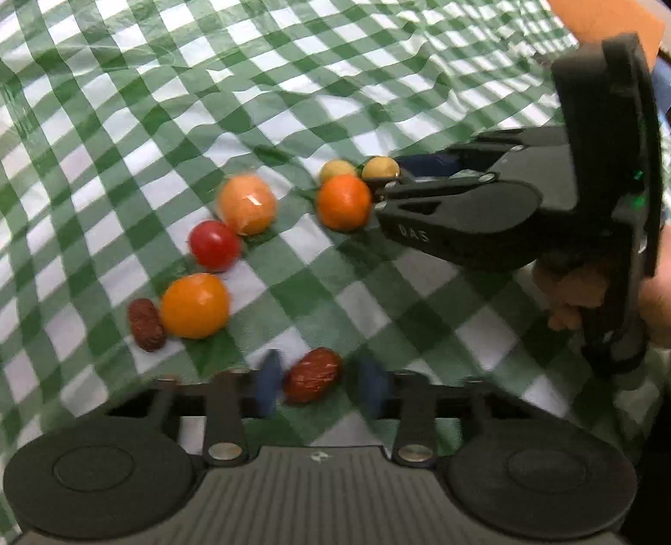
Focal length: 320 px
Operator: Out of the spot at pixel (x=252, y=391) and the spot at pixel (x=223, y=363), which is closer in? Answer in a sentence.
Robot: Of the spot at pixel (x=252, y=391) and the spot at pixel (x=223, y=363), the camera is closer to the spot at pixel (x=252, y=391).
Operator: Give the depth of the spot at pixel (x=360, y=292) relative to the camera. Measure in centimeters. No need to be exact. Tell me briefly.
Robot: The spot at pixel (x=360, y=292) sits 18 centimetres from the camera.
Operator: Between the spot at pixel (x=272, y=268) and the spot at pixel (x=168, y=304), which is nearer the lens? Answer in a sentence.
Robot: In the comparison between the spot at pixel (x=168, y=304) and the spot at pixel (x=272, y=268), the closer to the camera is the spot at pixel (x=168, y=304).
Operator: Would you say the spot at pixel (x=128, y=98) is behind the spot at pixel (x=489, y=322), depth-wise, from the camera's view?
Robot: yes
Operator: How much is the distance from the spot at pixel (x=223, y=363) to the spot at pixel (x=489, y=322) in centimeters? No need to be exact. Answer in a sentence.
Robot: From the spot at pixel (x=223, y=363) to the spot at pixel (x=489, y=322) it is 15 centimetres.
